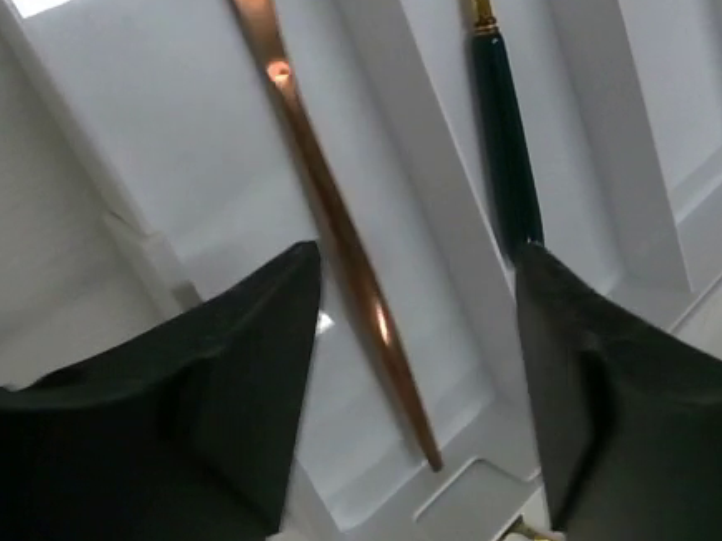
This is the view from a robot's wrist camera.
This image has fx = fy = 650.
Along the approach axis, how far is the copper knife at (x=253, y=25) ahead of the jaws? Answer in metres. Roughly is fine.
0.05 metres
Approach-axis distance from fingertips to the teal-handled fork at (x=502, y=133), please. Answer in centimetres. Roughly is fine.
7 centimetres
